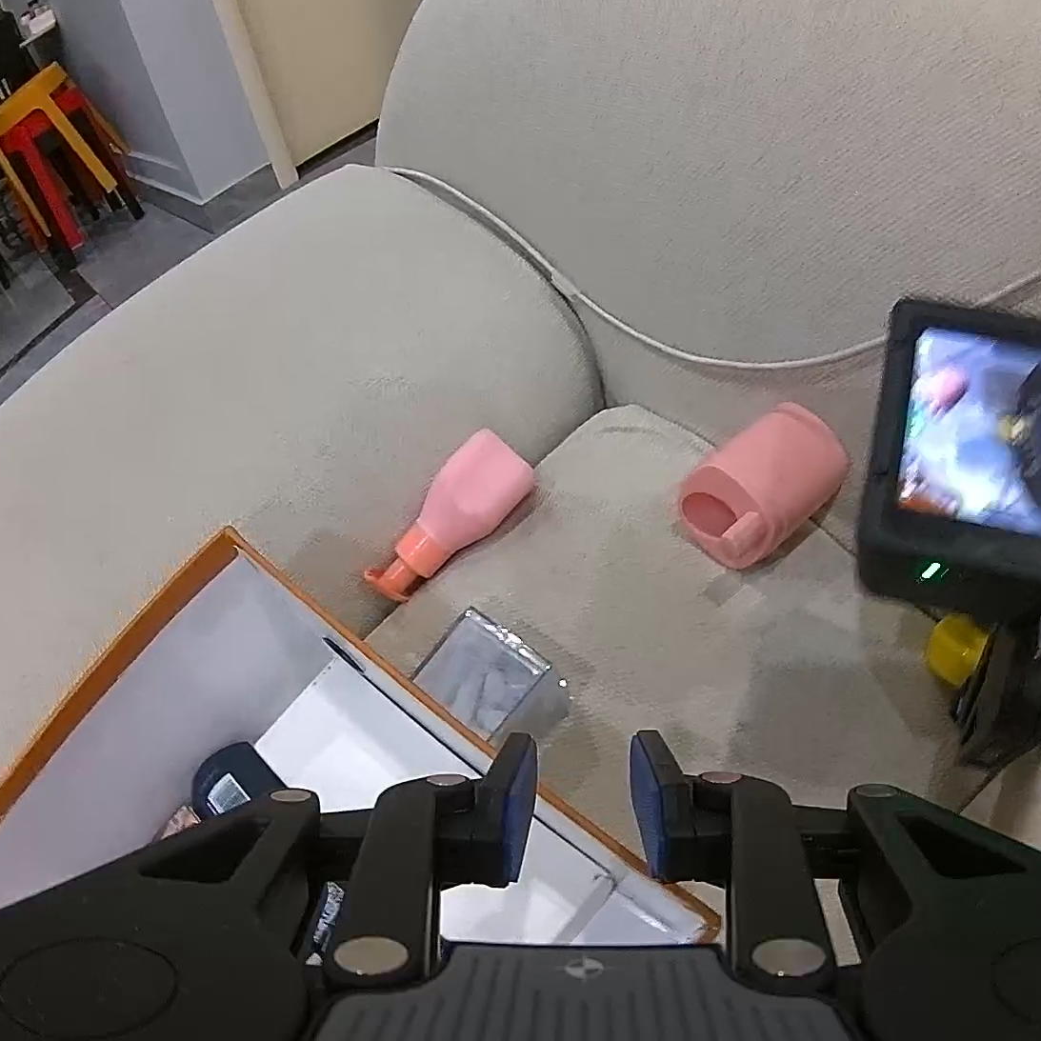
From this vantage point, how far off is the orange box at pixel (x=55, y=734) in meters? 0.210 m
Estimate the pink bottle at pixel (x=460, y=514)'s real width, not how big it looks in the image. (Unit: meters) 0.035 m
how long the pink bottle at pixel (x=460, y=514) in real life
(Unit: meters) 0.099 m
How far away does the pink bottle at pixel (x=460, y=514) sit from the point where this was shot in meters? 0.352 m
